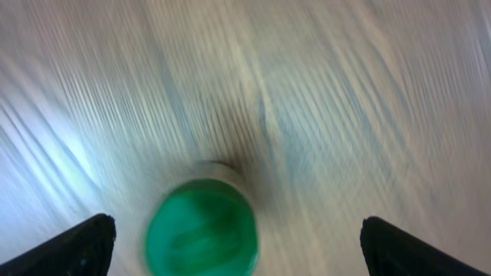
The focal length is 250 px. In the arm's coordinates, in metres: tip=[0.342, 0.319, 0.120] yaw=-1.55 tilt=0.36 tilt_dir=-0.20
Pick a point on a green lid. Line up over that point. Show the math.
Green lid: pixel (195, 210)
Going straight down, the gripper lands at: (232, 165)
Offset right in the picture ≈ -0.023 m
Offset up in the picture ≈ -0.009 m
Picture right, in the arm's axes = (cos(yaw), sin(yaw)) = (cos(-1.55), sin(-1.55)) = (0.021, -1.000)
Picture up, in the arm's axes = (-sin(yaw), cos(yaw)) = (1.000, 0.021)
Move = offset right × picture right + offset up × picture up = -0.023 × (0.021, -1.000) + (-0.009) × (1.000, 0.021) = (-0.009, 0.023) m
Target = tip + move = (0.342, 0.319) + (-0.009, 0.023) = (0.333, 0.342) m
Length of the move = √((-0.009)² + 0.023²) = 0.025 m
Lined up to begin with (within 0.02 m)? 0.025 ≥ 0.02, so no
